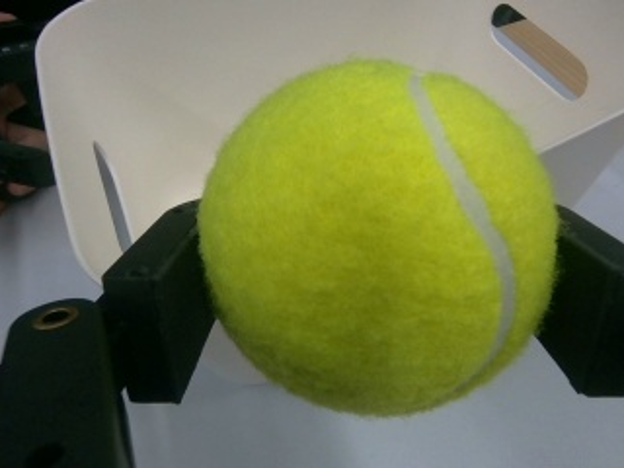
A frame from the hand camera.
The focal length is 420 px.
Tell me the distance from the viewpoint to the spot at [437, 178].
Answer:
5.9 cm
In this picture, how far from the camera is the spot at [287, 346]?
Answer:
7.0 cm
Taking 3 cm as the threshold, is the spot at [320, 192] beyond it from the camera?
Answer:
yes
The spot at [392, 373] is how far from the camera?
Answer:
6.7 cm
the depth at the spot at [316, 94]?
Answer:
6.7 cm
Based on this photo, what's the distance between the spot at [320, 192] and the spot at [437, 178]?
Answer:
1.7 cm
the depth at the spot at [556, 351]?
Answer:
8.5 cm
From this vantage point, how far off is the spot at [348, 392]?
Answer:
7.0 cm
